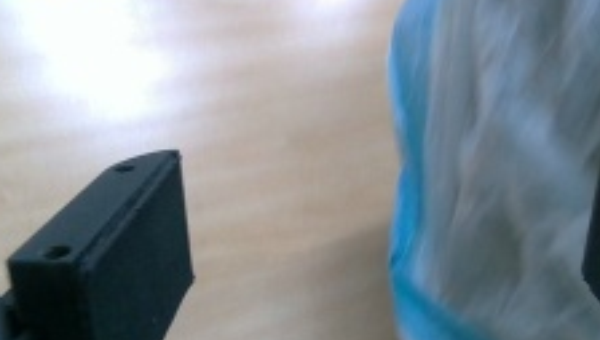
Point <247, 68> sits 409 mm from the camera.
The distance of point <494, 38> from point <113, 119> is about 249 mm.
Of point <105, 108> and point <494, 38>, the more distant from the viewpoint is point <105, 108>.
